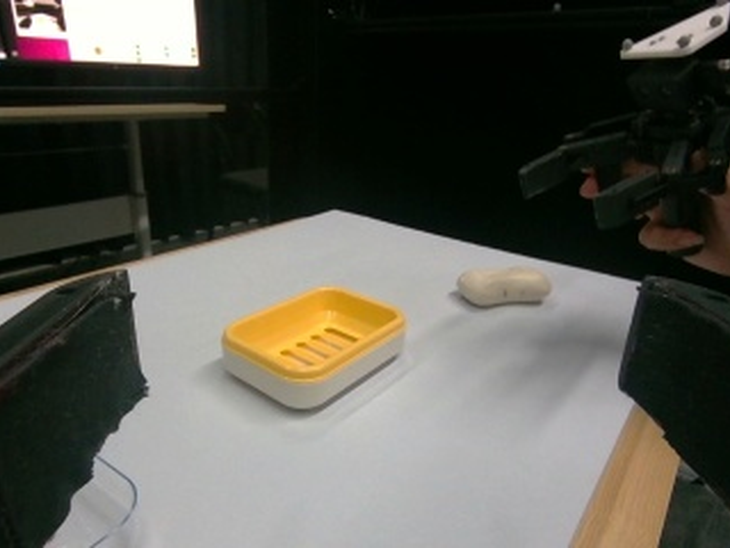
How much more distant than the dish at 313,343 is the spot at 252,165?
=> Roughly 2.00 m.
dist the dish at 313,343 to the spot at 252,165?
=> Roughly 2.14 m.
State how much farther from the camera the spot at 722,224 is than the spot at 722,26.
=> Roughly 0.06 m.
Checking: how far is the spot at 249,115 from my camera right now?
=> Roughly 2.31 m.
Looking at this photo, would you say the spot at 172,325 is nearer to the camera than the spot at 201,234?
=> Yes.
